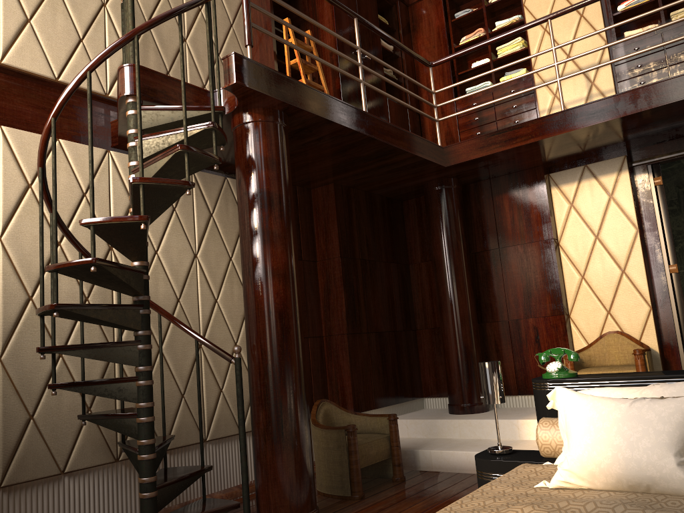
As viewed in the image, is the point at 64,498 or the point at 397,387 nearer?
the point at 64,498

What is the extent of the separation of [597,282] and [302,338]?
2.63 m

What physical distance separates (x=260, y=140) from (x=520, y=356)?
2.88 meters

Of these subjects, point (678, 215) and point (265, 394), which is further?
point (678, 215)

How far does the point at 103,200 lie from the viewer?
340cm

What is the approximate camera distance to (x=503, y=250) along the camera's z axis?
4973 mm

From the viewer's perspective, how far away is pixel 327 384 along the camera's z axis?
468 centimetres

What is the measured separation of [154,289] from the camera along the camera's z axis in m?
3.57

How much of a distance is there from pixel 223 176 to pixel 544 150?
240 centimetres

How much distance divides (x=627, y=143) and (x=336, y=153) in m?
2.22

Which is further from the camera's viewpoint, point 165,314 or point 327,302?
point 327,302

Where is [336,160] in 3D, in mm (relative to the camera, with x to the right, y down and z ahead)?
(-36, -686, 4242)

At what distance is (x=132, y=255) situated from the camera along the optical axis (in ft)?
9.19

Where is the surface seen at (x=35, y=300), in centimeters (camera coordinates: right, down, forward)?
(-155, 23, 300)

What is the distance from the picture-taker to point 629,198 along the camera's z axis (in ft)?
14.8

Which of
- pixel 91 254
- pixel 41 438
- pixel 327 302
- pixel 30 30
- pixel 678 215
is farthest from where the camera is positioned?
pixel 678 215

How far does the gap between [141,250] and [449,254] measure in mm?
2788

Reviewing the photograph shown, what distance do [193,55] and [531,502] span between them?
359cm

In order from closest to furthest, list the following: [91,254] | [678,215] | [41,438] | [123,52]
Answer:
1. [91,254]
2. [41,438]
3. [123,52]
4. [678,215]

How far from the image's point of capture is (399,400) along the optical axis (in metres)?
5.02

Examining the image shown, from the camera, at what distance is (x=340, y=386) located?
4602 mm

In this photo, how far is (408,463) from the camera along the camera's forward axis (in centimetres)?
413

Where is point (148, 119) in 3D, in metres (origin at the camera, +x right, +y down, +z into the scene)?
(-0.98, -0.69, 2.99)
